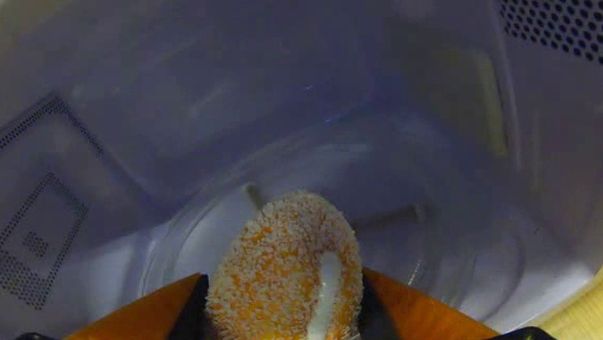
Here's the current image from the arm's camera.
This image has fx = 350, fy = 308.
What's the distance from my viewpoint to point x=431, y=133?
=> 24.0 cm
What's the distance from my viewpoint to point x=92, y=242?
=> 23.3 cm
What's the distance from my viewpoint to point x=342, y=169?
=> 25.4 cm
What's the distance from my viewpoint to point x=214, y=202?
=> 27.6 cm
